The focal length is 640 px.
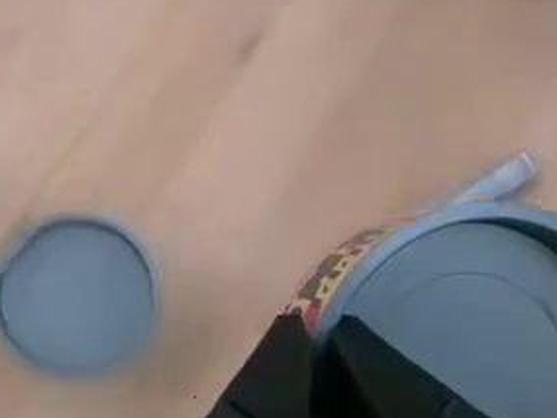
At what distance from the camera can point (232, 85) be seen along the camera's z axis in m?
0.30

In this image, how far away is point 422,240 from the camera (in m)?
0.11

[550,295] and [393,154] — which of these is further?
[393,154]

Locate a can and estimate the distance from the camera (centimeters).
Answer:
(495, 338), 11.6 centimeters

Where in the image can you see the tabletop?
[24,112]

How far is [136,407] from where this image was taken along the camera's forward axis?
267mm

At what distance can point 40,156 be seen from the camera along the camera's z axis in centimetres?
27.8

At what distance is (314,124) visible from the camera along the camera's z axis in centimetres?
31.0

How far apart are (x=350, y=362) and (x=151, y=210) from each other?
0.21 meters

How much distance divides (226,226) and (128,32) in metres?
0.10

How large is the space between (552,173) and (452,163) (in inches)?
2.18

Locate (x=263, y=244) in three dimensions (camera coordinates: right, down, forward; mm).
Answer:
(-7, 17, 293)

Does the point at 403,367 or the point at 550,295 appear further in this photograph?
the point at 550,295

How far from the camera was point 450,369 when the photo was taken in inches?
4.47

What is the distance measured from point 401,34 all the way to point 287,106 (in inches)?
2.87

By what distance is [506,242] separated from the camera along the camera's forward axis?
0.12 meters

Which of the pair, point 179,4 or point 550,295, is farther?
point 179,4

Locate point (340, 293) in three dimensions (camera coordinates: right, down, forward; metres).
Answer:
(0.010, 0.014, 0.101)

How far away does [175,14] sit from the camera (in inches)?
12.00
